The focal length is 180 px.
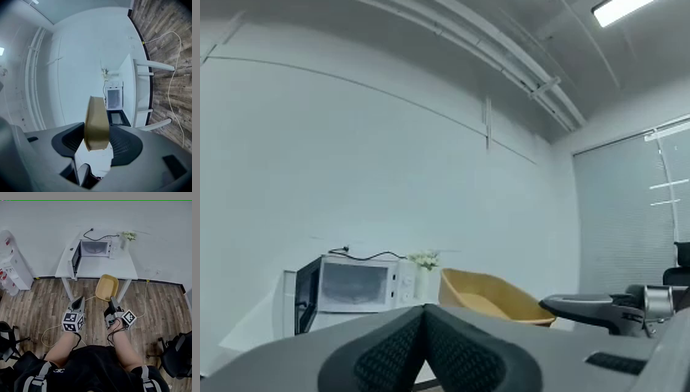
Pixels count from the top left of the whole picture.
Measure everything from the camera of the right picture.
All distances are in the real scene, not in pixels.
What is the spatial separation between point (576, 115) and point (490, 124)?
1399mm

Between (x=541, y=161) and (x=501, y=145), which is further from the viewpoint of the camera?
(x=541, y=161)

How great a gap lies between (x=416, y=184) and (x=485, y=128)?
1.10m

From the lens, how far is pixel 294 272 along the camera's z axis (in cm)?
31.9

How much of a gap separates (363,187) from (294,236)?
1.729ft

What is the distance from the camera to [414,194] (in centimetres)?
132.7

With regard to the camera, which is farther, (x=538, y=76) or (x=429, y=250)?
(x=538, y=76)

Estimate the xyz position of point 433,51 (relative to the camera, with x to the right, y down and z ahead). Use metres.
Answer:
(-0.098, -1.691, 1.874)

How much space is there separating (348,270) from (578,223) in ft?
8.97

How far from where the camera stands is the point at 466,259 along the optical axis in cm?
144.8

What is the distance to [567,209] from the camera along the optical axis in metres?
2.42

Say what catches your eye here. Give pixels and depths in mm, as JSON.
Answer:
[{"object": "microwave", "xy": [344, 289], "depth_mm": 719}]

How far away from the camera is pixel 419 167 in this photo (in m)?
1.40

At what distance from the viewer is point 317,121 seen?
1057mm

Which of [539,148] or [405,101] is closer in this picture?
[405,101]

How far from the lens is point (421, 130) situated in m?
1.50

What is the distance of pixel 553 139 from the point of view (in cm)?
282.6

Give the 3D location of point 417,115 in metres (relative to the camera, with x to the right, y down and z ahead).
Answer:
(-0.222, -0.696, 1.512)
